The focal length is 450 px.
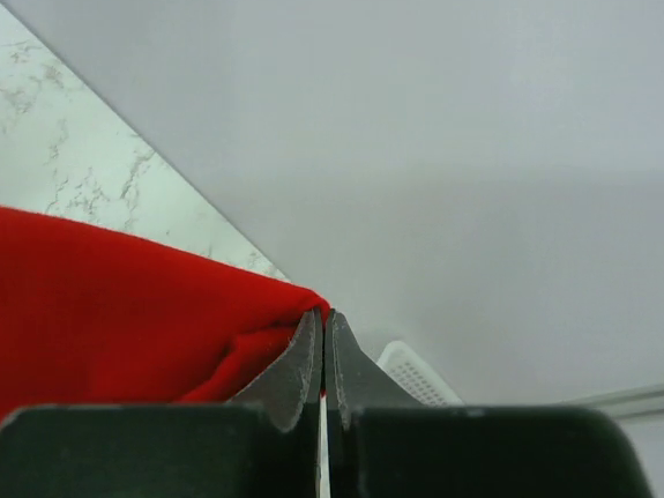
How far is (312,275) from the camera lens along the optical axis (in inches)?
27.86

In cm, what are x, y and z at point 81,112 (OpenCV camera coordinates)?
(-35.2, -19.1, 63.2)

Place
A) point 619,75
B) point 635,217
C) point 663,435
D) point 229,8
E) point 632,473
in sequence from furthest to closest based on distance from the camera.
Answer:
point 663,435 > point 229,8 > point 635,217 > point 619,75 > point 632,473

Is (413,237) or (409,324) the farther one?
(409,324)

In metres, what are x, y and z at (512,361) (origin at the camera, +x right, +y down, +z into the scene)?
(0.259, 0.161, 0.643)

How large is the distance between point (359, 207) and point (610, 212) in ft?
0.93

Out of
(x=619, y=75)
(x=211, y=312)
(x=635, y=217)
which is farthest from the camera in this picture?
(x=635, y=217)

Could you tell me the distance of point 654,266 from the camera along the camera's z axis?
0.48 metres

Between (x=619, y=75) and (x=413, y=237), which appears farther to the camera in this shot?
(x=413, y=237)

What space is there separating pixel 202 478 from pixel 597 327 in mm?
627

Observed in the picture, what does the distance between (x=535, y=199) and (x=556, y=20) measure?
0.18 metres

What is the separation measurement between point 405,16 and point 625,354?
1.570ft

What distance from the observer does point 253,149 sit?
607mm

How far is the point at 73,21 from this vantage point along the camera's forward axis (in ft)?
1.98

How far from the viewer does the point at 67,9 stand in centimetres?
59.4

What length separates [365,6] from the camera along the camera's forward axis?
0.44 metres

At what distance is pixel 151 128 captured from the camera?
2.164 ft

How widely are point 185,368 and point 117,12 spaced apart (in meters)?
0.57

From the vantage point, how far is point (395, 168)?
53.7 cm

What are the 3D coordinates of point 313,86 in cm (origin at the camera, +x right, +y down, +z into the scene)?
(-2.1, -18.5, 51.7)

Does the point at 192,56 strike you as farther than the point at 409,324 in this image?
No

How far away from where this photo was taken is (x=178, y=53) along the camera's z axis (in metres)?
0.56

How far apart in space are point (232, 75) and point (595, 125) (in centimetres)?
40.1
